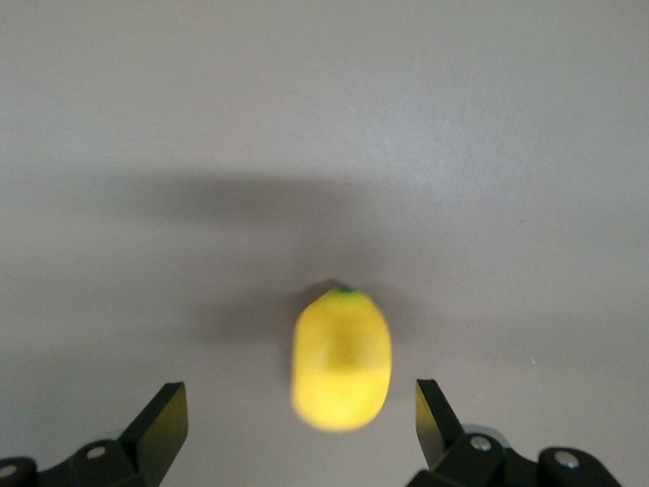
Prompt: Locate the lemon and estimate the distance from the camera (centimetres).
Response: (343, 357), 20.4 centimetres

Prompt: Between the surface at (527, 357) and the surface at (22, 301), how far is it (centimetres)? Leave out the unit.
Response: 33.8

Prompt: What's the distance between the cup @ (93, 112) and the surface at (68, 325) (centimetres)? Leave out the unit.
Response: not in frame

